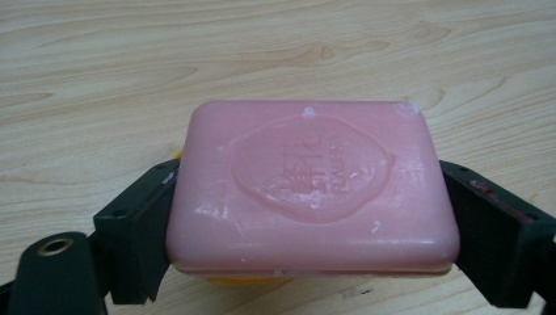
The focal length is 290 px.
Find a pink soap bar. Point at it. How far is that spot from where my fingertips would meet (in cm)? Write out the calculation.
Where the fingertips would meet: pixel (302, 176), depth ≈ 11.4 cm
Pink soap bar: pixel (311, 193), depth ≈ 7.6 cm
Forward = object depth − fingertip depth = 7.6 − 11.4 = -3.8 cm
Right of the fingertips ≈ -0.1 cm
Down from the fingertips ≈ 0.2 cm
Total distance = √(forward² + right² + down²) = √((-3.8)² + (-0.1)² + 0.2²) = 3.8 cm
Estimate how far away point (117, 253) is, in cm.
6.4
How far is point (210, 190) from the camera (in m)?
0.077
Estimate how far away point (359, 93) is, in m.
0.220
